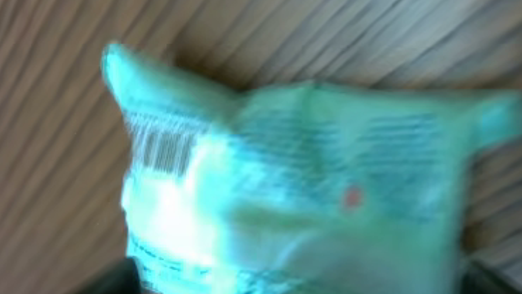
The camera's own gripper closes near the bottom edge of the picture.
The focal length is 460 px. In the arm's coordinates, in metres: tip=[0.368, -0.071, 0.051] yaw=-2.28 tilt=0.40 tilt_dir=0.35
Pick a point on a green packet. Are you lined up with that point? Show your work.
Green packet: at (296, 180)
Going straight down, the gripper lands at: (340, 217)
Offset right in the image ≈ -0.011 m
Offset up in the image ≈ 0.010 m
Image right, in the arm's axes = (cos(yaw), sin(yaw)) = (cos(-2.28), sin(-2.28)) = (-0.651, -0.759)
Image up, in the arm's axes = (-sin(yaw), cos(yaw)) = (0.759, -0.651)
Move = offset right × image right + offset up × image up = -0.011 × (-0.651, -0.759) + 0.010 × (0.759, -0.651) = (0.015, 0.002) m
Goal = tip + move = (0.368, -0.071) + (0.015, 0.002) = (0.383, -0.069) m
Length of the move = √(0.015² + 0.002²) = 0.015 m
Lined up (within 0.02 m)? 0.015 < 0.02, so yes
